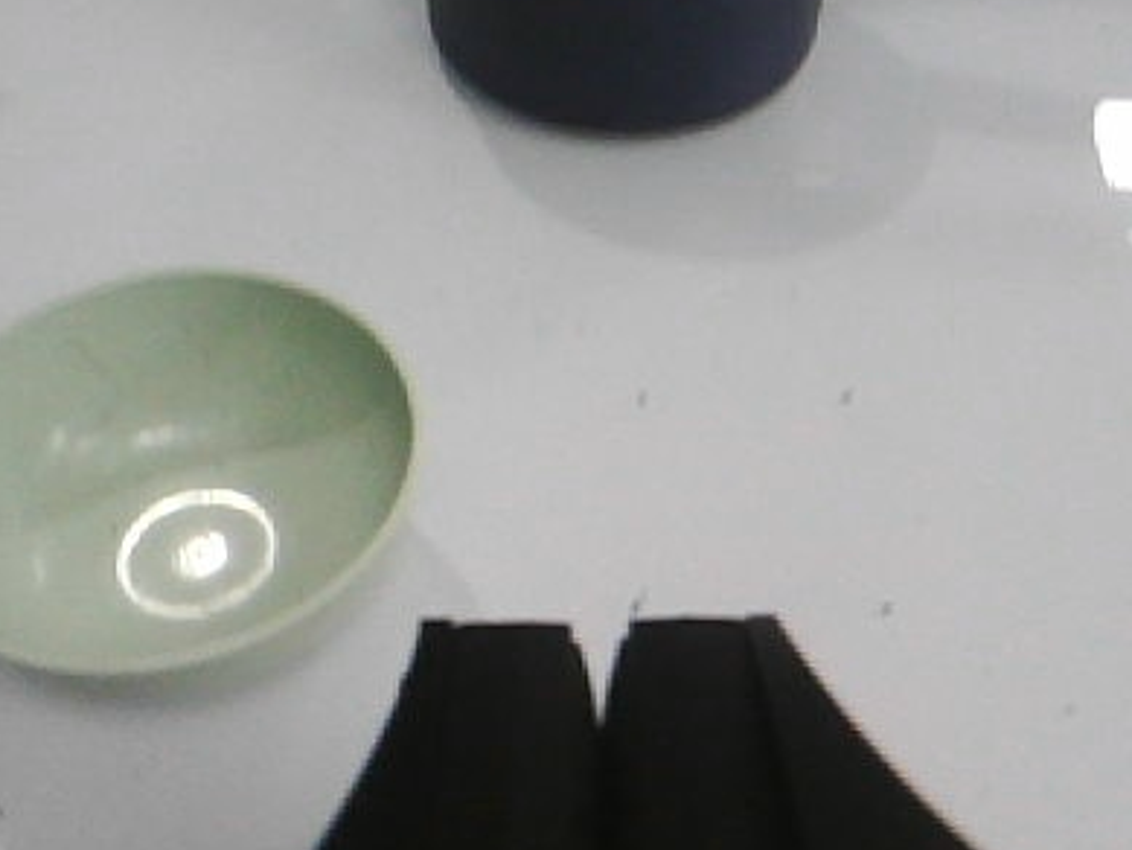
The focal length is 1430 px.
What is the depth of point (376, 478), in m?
0.43
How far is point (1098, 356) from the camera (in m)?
0.49
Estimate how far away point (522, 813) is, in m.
0.09
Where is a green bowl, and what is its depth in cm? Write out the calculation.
Location: (158, 473)
Opposite edges: (107, 290), (199, 660)
Apparent size = sqrt((199 - 107)^2 + (660 - 290)^2) = 381 px
Actual size: about 11.6 cm
Depth = focal length * actual size / apparent size = 1430 * 11.6 / 381 = 43.5 cm
